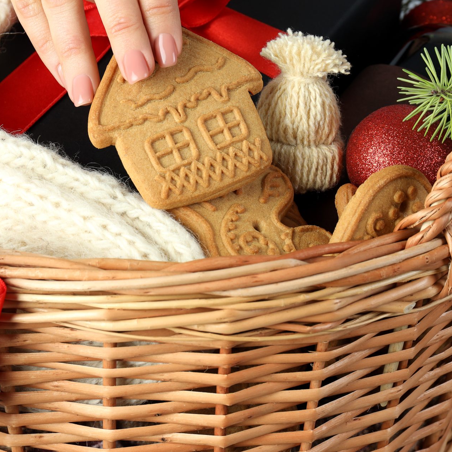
The small knitted hat ornament located at (303, 109) has a width of 0.04 meters.
The depth at the small knitted hat ornament located at (303, 109) is 0.43 meters.
The true length of the small knitted hat ornament located at (303, 109), not its pixel size, is 0.08 meters.
The true width of the decorated gingerbread cookie located at (184, 124) is 0.08 meters.
Looking through the camera, the decorated gingerbread cookie located at (184, 124) is about 0.42 meters away.
The range from the camera to the gingerbread man cookie located at (249, 220) is 0.41 meters.
